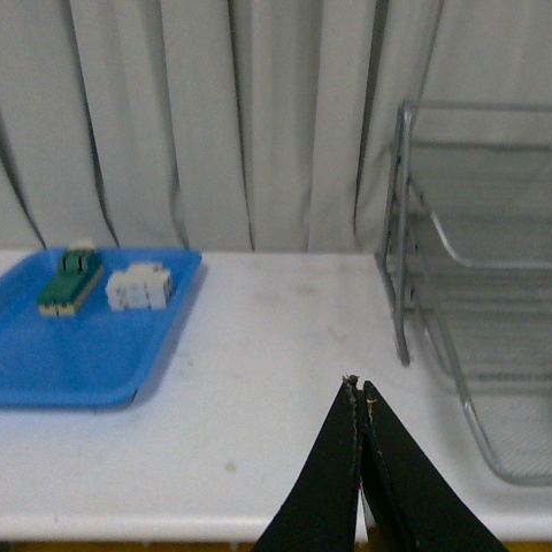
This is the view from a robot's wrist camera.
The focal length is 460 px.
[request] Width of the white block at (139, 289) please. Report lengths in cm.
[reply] 8.1 cm
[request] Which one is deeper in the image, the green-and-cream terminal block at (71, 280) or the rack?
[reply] the green-and-cream terminal block
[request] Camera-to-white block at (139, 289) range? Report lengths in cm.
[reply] 58.0 cm
